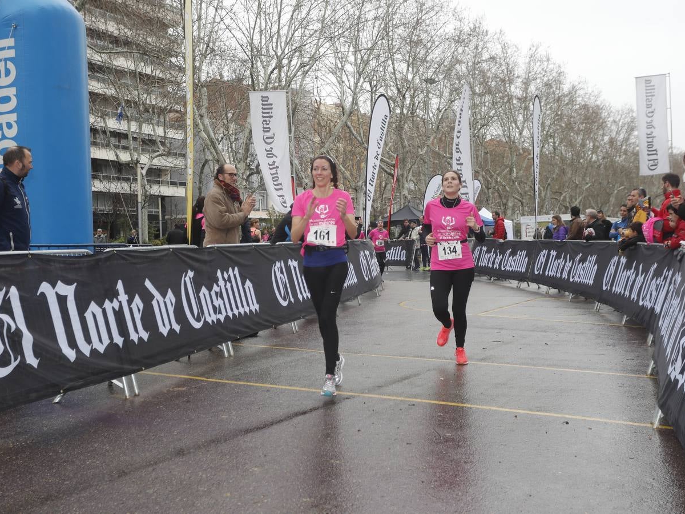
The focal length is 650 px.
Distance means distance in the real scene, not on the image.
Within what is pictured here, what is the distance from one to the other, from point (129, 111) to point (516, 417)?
3301 centimetres

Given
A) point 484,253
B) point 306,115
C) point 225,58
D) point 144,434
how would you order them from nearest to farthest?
point 144,434 < point 484,253 < point 225,58 < point 306,115

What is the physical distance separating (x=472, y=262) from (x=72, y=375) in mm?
4030

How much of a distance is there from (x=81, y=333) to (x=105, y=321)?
12.2 inches

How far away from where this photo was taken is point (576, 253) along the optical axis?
14.1 m

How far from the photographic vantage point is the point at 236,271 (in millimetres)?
7902

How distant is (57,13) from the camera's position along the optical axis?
10.2 m

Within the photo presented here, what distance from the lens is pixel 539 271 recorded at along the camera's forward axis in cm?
1684

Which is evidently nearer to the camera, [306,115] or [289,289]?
[289,289]

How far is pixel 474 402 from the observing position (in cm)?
536

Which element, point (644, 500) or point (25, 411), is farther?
point (25, 411)

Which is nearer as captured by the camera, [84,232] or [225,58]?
[84,232]

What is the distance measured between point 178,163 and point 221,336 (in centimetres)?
4890

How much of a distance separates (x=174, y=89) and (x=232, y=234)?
2366cm

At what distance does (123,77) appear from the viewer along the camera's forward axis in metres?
33.1

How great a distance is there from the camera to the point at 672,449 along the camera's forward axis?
13.8 feet

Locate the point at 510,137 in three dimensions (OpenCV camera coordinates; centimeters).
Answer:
(1370, -974, 5336)

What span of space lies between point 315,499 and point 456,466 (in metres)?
0.95

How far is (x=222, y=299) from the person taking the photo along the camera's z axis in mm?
7486

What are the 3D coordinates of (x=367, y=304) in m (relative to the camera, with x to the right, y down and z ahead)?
(0.51, 0.99, 13.44)

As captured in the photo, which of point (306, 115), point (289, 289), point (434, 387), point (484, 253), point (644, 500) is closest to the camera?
point (644, 500)

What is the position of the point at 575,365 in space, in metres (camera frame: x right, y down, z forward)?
(2.45, 1.14, 6.87)

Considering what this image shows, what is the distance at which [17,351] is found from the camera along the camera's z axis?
462 cm
